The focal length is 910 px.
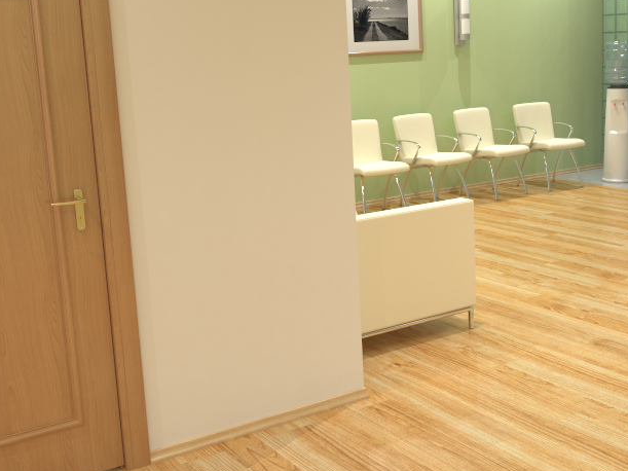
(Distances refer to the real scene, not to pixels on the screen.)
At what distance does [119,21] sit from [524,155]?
6.82 m

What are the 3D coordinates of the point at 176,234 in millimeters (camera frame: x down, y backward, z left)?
(-3, -3657, 541)

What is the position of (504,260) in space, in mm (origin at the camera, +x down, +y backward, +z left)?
(185, -6602, -1392)

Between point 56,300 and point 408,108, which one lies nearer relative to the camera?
point 56,300

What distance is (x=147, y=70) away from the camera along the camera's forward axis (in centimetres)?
349

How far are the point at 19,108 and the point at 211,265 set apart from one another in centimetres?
96

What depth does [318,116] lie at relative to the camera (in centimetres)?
390

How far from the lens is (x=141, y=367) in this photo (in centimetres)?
365

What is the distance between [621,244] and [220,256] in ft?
13.6

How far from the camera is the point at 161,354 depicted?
371 cm

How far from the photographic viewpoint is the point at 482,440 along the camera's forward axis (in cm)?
373

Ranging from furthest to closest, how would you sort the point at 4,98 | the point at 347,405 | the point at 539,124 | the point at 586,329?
1. the point at 539,124
2. the point at 586,329
3. the point at 347,405
4. the point at 4,98

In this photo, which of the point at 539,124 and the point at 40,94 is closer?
the point at 40,94

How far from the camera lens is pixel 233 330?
12.6 feet

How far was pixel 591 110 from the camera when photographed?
1050 cm

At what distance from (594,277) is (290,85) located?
10.2 ft

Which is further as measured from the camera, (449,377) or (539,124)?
(539,124)

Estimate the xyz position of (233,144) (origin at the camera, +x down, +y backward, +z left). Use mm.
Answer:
(-370, -3722, 323)

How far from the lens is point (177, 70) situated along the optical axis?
355cm

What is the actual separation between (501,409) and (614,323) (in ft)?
4.55

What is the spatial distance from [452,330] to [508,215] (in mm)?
3336

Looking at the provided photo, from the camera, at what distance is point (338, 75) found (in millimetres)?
3920

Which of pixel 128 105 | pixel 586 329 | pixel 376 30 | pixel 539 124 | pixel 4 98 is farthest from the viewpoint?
pixel 539 124
